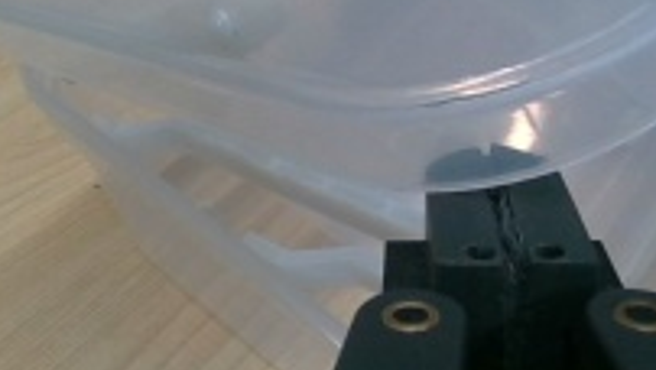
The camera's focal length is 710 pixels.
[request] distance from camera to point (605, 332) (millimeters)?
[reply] 68
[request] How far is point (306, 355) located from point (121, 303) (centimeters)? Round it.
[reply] 8
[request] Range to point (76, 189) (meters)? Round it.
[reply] 0.30
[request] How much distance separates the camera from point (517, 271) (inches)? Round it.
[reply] 3
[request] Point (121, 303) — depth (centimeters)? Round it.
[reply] 27
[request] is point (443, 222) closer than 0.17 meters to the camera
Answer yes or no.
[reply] yes
